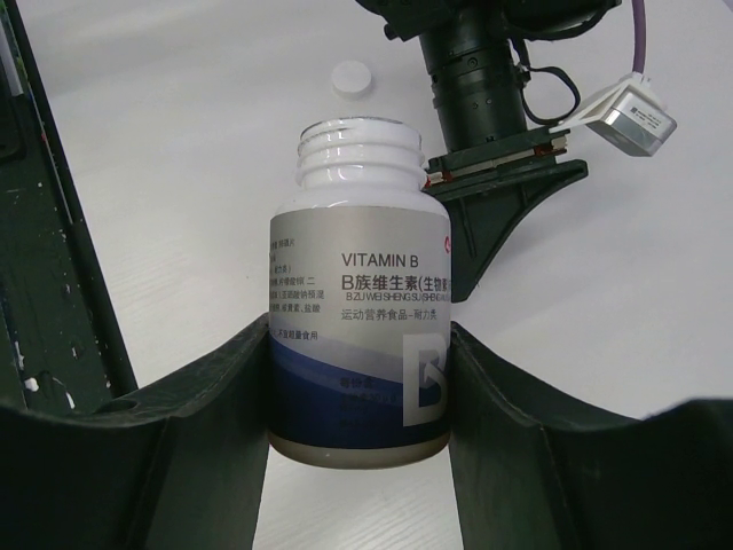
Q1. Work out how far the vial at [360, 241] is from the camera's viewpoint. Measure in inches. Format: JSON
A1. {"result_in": 4.1}

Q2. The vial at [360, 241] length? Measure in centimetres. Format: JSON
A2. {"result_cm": 8.4}

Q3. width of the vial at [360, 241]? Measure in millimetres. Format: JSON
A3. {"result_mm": 46}

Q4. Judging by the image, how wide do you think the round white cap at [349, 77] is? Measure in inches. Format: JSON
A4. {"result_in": 1.5}

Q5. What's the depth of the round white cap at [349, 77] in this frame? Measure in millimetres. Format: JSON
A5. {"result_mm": 440}

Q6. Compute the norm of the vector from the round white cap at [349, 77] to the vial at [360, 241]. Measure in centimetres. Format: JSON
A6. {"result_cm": 38.4}

